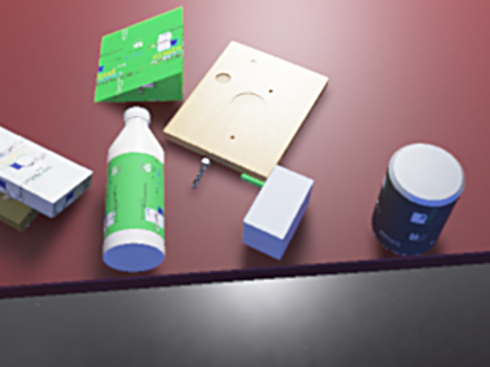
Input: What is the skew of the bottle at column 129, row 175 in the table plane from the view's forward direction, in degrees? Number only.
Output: 7
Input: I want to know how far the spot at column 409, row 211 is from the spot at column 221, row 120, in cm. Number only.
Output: 27
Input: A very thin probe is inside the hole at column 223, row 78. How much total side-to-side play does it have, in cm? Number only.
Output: 2
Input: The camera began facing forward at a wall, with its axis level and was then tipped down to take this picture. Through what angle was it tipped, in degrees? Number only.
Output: 56
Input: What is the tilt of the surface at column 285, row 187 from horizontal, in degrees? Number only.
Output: 0
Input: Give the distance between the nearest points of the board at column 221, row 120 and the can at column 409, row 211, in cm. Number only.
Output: 12
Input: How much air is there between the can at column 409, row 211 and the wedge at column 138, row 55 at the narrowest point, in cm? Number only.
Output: 28
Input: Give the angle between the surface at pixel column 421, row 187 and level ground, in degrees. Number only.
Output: 0
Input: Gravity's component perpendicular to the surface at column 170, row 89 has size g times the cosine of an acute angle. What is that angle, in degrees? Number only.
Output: 90
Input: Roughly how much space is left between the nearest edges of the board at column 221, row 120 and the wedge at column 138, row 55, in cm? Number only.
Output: 1
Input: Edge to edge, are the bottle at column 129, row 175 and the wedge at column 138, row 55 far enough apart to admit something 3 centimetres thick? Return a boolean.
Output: true
